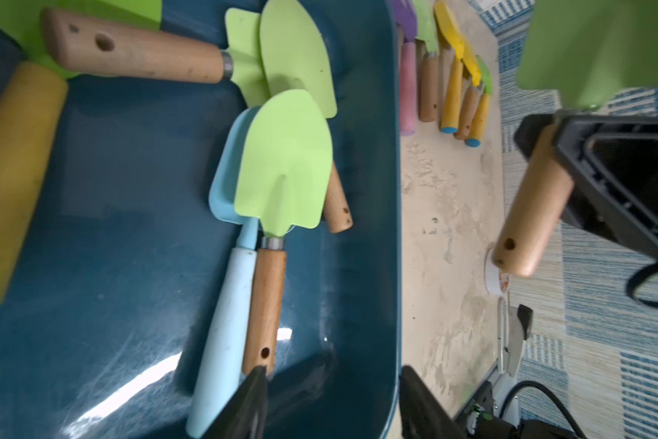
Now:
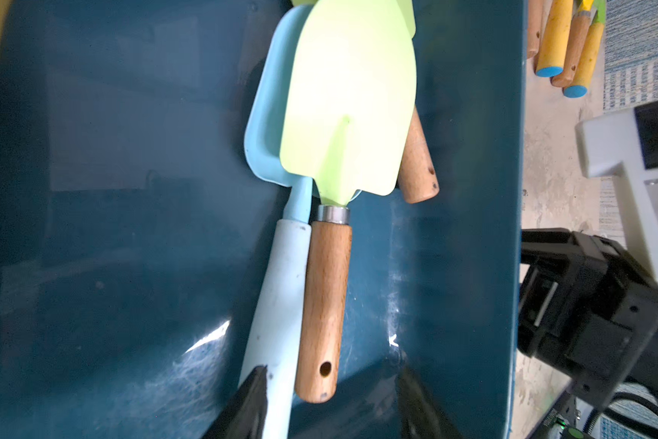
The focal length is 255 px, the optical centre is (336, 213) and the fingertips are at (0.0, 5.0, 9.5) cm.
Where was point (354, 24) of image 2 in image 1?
[286, 118]
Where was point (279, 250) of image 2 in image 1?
[232, 269]
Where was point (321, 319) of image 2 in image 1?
[262, 317]
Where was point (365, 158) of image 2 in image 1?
[296, 202]
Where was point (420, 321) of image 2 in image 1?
[343, 321]
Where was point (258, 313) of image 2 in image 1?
[216, 313]
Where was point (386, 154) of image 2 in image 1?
[311, 199]
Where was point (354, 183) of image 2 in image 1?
[289, 220]
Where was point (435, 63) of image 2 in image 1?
[351, 133]
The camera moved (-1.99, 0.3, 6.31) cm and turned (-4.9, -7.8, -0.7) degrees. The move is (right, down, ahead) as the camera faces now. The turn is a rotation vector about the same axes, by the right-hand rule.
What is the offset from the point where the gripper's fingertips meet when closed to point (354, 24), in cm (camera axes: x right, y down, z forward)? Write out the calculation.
In image 1: (286, 118)
Lens distortion: small
Without the rotation = (286, 118) rotated by (4.9, 7.8, 0.7) degrees = (321, 94)
Parallax in y = 94 - 24 = 70 px
Pixels from centre = 94 - 213 = -119 px
Depth = (focal length · move down - pixels from centre · move ahead) / parallax = (255 · 0.3 - (-119) · 6.31) / 70 = (76.5 - (-750.89)) / 70 = 827.39 / 70 = 11.8 cm
Right of the camera ≈ 0.9 cm
Down from the camera ≈ -8.2 cm
From the fingertips = (right, down, depth) - fingertips = (0.9, -8.2, 11.8) - (0.0, 5.0, 9.5) = (0.9, -13.2, 2.3) cm
If I closed now, would that point be between the fingertips? no
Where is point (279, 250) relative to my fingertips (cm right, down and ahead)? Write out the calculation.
In image 1: (232, 269)
Lens distortion: small
Without the rotation = (232, 269) rotated by (4.9, 7.8, 0.7) degrees = (271, 244)
Parallax in x = 271 - 279 = -8 px, too small to triangulate
Estimated depth ≈ 12.1 cm
Right of the camera ≈ -2.7 cm
Down from the camera ≈ 1.6 cm
From the fingertips = (right, down, depth) - fingertips = (-2.7, 1.6, 12.1) - (0.0, 5.0, 9.5) = (-2.7, -3.4, 2.6) cm
If I closed now, would that point be between the fingertips? no
